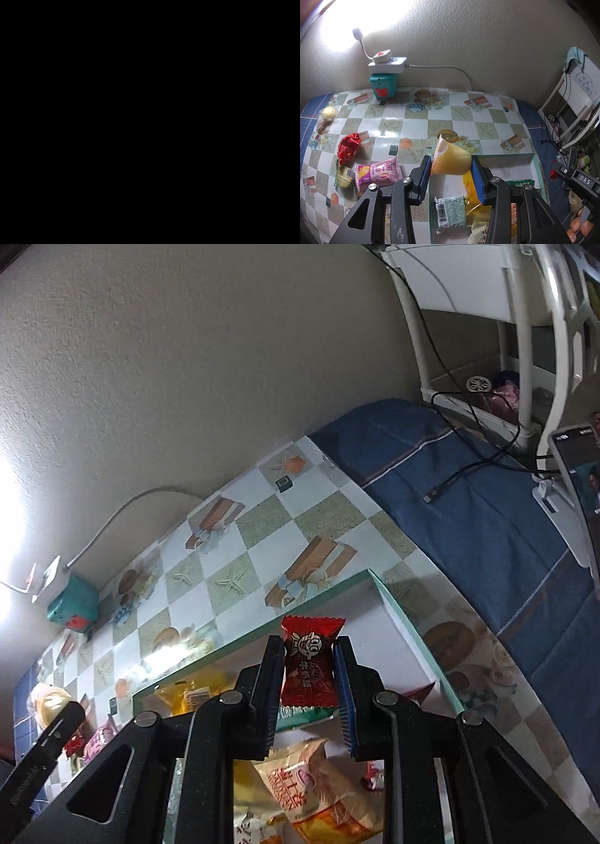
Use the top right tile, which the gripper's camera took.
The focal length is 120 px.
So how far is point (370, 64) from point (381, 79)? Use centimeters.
Best guess: 6.6 cm.
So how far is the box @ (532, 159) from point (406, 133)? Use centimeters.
Best guess: 35.7 cm.
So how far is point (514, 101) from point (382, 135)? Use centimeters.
Best guess: 48.3 cm.
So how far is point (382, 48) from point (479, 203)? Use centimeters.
Best guess: 45.7 cm.
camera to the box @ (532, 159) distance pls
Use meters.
Its depth is about 0.264 m.
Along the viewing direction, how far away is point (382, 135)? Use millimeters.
Somewhere near 248 mm.
